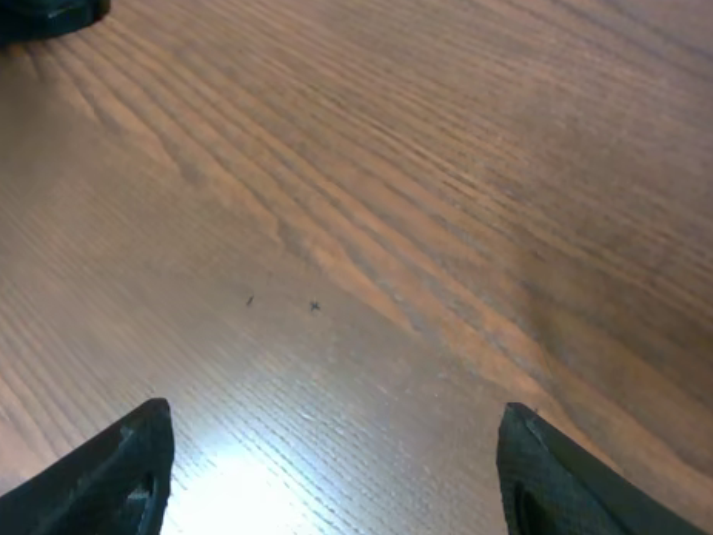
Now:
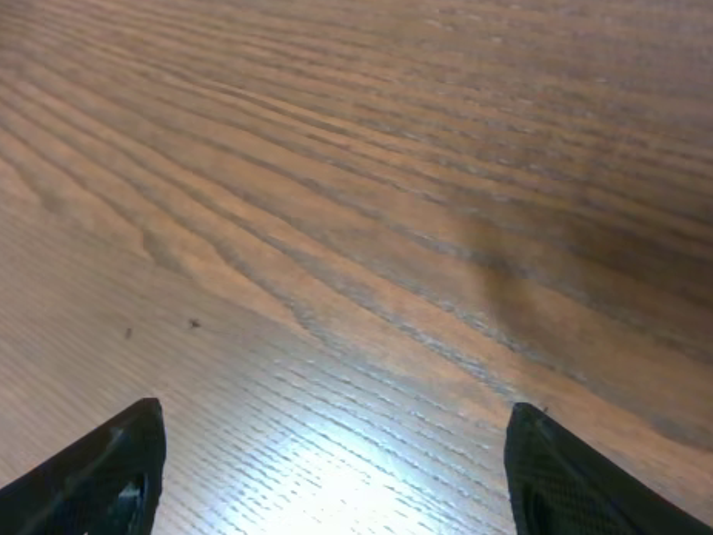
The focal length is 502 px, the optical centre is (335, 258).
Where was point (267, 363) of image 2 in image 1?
[376, 350]
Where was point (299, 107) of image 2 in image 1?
[438, 156]
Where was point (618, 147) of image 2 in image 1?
[683, 251]
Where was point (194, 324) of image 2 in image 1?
[315, 307]
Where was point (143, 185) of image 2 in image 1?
[286, 183]
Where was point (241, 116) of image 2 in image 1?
[386, 150]
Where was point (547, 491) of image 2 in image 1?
on the gripper
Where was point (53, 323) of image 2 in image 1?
[174, 277]
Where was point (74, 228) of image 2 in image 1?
[211, 202]
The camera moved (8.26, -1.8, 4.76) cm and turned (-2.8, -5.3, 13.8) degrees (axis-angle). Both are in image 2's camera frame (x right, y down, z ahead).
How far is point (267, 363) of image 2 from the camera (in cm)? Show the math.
Match in image 1: (376, 350)
Lens distortion: small
Corrected for the turn = (376, 350) rotated by (2.8, 5.3, -13.8) degrees = (440, 308)
Shift in x = 440 − 267 = 173 px
Pixels from centre = 440 − 335 = 105 px
Depth = (focal length × move right − pixels from centre × move ahead) ÷ shift = (502 × 8.26 − 105 × 4.76) ÷ 173 = (4146.52 − 499.8) ÷ 173 = 3646.72 ÷ 173 = 21.1 cm
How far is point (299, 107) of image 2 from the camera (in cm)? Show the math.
Match in image 1: (438, 156)
Lens distortion: small
Corrected for the turn = (438, 156) rotated by (2.8, 5.3, -13.8) degrees = (457, 100)
Shift in x = 457 − 299 = 158 px
Pixels from centre = 457 − 335 = 122 px
Depth = (focal length × move right − pixels from centre × move ahead) ÷ shift = (502 × 8.26 − 122 × 4.76) ÷ 158 = (4146.52 − 580.72) ÷ 158 = 3565.8 ÷ 158 = 22.6 cm
